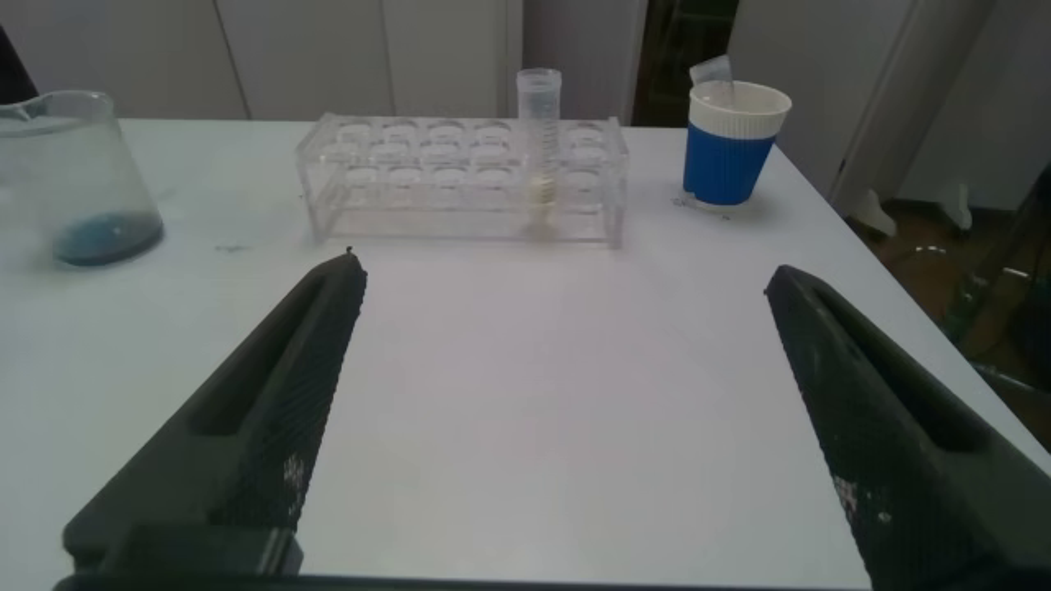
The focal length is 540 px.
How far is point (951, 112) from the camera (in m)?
1.642
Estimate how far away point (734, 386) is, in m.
0.308
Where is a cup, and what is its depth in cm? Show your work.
Position in the image: (739, 109)
Edge pixels: (732, 206), (741, 83)
Size in pixels = sqrt((741 - 732)^2 + (206 - 83)^2) = 123 px
Real size: about 10.0 cm
Distance from the camera = focal length * real size / size in pixels = 540 * 10.0 / 123 = 43.9 cm
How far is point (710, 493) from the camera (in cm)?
25.6
